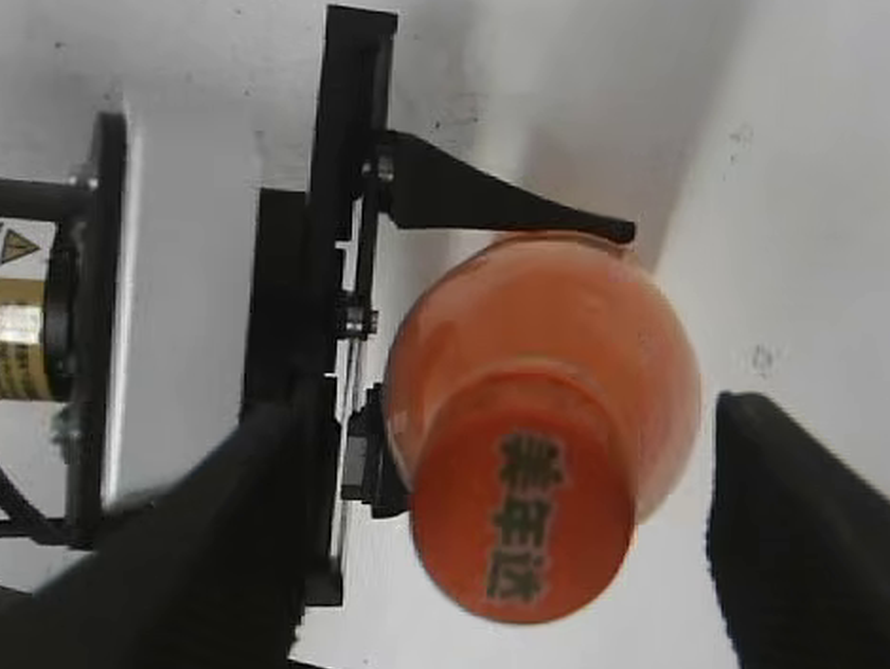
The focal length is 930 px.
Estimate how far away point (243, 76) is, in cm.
36.2
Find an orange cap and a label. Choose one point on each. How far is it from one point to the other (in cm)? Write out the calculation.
Orange cap: pixel (523, 501), depth ≈ 10.7 cm
Label: pixel (14, 256), depth ≈ 21.0 cm
Gap in the image plane ≈ 11.8 cm
Depth gap = 21.0 − 10.7 = 10.3 cm
Total distance = √(gap in the image plane² + depth gap²) = √(11.8² + 10.3²) = 15.7 cm
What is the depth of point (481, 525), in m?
0.11
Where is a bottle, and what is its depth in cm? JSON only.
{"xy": [540, 402], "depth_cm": 11.0}
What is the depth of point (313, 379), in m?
0.22
